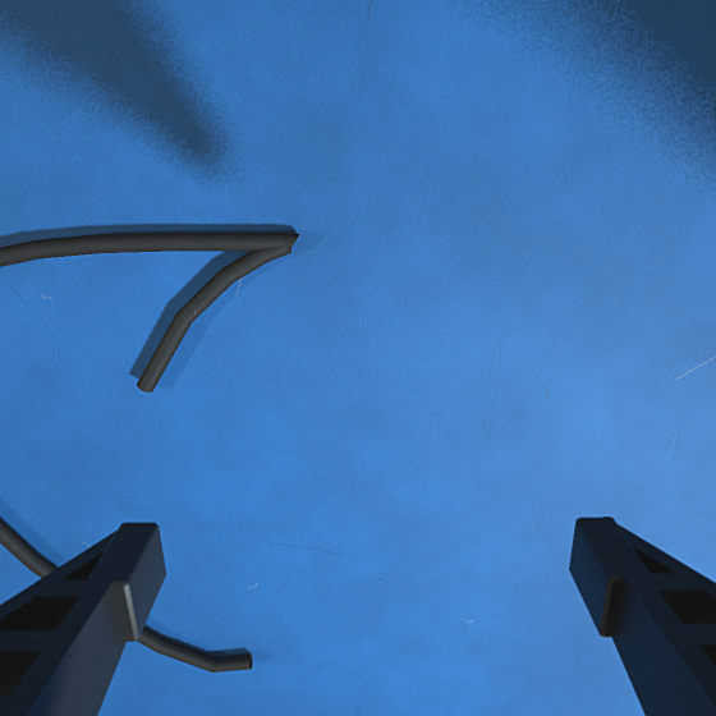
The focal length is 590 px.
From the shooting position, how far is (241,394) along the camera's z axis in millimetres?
197

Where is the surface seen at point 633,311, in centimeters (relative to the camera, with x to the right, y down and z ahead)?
(8.9, -1.5, 19.2)

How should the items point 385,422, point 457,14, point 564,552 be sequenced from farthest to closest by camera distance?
point 564,552, point 385,422, point 457,14

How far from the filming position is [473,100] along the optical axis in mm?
167

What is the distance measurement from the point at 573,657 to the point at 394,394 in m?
0.14

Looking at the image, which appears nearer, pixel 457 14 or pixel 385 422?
pixel 457 14

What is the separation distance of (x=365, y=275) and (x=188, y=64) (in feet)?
0.25

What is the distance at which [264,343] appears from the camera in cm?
19.1

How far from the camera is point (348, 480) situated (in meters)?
0.21

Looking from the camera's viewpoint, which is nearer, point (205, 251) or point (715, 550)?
point (205, 251)

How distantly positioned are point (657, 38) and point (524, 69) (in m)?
0.04

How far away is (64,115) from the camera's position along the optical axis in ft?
0.54

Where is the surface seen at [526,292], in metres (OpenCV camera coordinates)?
(0.053, -0.021, 0.188)

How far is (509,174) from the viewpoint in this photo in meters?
0.17

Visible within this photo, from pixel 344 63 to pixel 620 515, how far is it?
0.18 meters

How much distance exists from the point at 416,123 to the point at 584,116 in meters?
0.05

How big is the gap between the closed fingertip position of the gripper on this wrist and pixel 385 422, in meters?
0.10

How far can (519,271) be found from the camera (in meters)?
0.19

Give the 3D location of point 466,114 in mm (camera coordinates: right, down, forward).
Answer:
(31, -69, 168)

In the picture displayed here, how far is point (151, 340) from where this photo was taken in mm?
189

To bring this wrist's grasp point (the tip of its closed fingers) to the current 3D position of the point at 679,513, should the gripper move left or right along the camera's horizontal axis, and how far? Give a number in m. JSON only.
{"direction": "right", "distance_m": 0.119}

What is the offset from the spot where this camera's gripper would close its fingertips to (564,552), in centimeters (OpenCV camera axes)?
(7.8, 4.2, 12.4)

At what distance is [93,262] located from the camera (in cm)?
17.9

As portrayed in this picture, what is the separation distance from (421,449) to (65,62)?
158 mm

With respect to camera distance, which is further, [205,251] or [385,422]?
[385,422]

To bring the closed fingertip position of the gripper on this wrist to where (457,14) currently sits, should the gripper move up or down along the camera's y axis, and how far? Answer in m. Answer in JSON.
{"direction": "up", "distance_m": 0.125}

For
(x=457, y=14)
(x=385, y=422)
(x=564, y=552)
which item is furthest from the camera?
(x=564, y=552)
